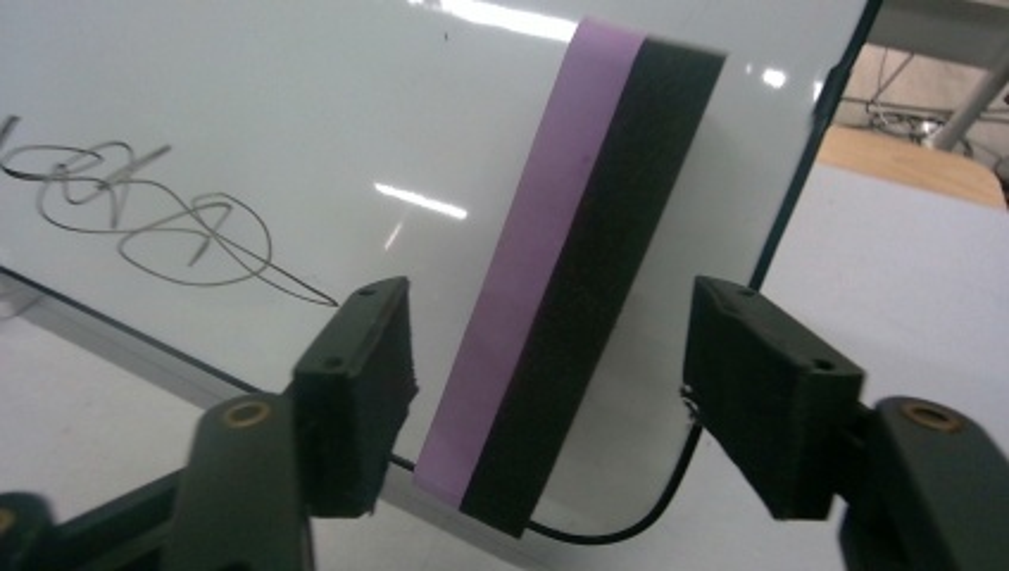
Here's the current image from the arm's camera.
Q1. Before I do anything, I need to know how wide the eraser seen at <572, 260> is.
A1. 32mm

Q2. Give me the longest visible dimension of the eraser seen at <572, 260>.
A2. 121mm

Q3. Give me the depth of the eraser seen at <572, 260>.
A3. 118mm

